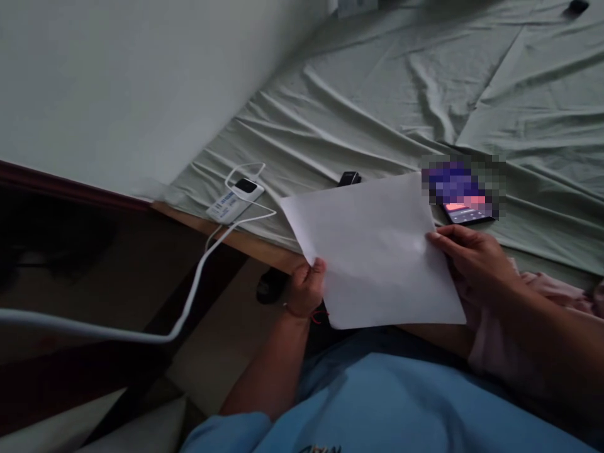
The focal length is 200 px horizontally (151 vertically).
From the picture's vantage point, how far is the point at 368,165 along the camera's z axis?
416 mm

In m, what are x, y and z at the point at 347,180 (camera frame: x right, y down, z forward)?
(0.091, -0.121, 0.384)

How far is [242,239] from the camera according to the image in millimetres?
497

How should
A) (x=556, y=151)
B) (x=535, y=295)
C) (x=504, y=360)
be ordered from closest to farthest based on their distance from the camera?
(x=535, y=295) → (x=504, y=360) → (x=556, y=151)

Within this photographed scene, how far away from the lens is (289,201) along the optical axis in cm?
30.3

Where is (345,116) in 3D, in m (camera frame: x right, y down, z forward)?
(0.112, -0.373, 0.503)

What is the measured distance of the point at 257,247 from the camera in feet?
1.53

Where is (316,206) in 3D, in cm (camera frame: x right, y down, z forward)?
(2.2, -3.9, 29.5)

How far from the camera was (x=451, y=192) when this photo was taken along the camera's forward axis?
30.6 cm

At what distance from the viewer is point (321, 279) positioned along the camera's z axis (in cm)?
30.4

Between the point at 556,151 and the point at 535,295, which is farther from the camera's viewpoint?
the point at 556,151

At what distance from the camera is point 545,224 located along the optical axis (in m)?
0.23

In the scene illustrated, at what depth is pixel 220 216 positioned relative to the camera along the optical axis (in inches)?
20.51

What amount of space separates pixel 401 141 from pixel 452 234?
0.30 metres

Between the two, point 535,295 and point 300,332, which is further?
point 300,332

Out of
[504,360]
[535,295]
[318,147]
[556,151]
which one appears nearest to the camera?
[535,295]

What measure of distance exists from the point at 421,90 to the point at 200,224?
28.08 inches

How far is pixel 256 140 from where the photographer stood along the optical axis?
2.016 ft

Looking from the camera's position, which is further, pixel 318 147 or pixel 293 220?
pixel 318 147

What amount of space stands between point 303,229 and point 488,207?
0.31 metres

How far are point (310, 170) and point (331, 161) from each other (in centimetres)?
5.9

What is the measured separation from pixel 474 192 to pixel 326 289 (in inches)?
13.27

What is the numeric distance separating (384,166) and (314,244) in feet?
0.89
